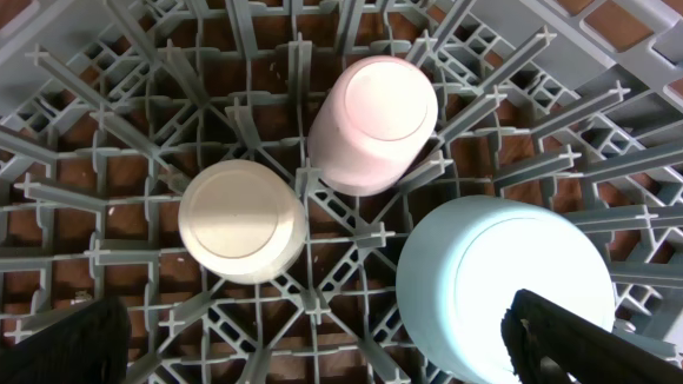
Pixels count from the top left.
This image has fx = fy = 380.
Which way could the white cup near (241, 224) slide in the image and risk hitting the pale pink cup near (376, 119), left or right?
right
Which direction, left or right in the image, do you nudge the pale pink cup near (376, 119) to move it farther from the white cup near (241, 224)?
right
